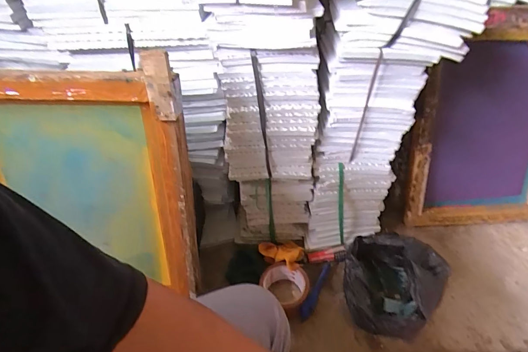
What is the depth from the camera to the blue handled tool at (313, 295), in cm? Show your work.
Opposite edges: (331, 264), (301, 320)
True size parallel to the image plane ≈ 13.5 cm
Size in pixels = √((331 − 301)² + (320 − 264)²) = 64 px
Focal length ≈ 340 px
Distance = focal length × true size / size in pixels = 340 × 13.5 / 64 = 71.7 cm
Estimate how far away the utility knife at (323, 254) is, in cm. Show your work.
Opposite edges: (304, 256), (346, 252)
True size parallel to the image plane ≈ 9.3 cm
Size in pixels = √((346 − 304)² + (256 − 252)²) = 42 px
Distance = focal length × true size / size in pixels = 340 × 9.3 / 42 = 75.3 cm
